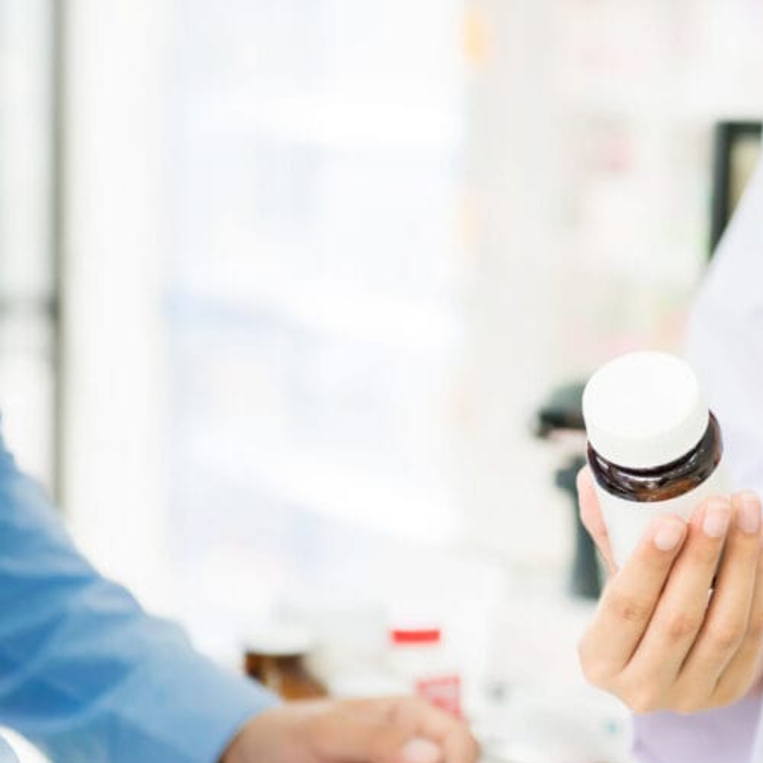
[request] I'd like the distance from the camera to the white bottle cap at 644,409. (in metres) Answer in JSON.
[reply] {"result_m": 1.07}
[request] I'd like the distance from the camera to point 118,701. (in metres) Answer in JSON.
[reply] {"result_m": 1.35}
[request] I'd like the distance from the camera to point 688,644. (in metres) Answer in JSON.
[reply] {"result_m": 1.18}
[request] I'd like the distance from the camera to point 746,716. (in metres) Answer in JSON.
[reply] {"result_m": 1.35}
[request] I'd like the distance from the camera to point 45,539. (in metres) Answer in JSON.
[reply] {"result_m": 1.37}
